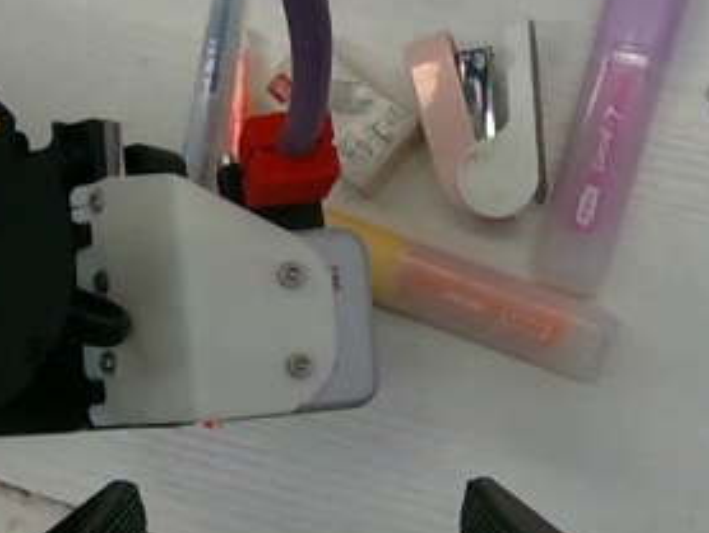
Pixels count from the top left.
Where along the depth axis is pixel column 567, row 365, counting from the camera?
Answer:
13 inches
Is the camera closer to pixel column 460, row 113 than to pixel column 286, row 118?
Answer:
nope
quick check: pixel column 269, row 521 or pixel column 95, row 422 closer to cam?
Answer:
pixel column 95, row 422
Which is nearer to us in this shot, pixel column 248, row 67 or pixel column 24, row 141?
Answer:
pixel column 24, row 141
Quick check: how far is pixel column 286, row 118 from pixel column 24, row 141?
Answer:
2 inches
